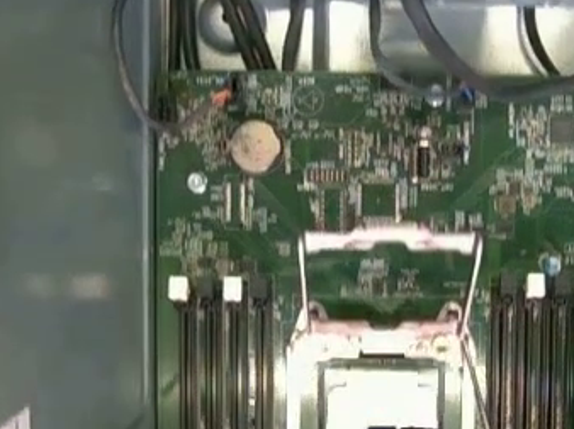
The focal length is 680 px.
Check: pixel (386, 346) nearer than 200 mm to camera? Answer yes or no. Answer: No
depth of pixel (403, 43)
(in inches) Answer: 11.0 in.
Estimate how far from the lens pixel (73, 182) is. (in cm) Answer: I'd say 20.6 cm.
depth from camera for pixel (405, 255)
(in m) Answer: Around 0.271 m.
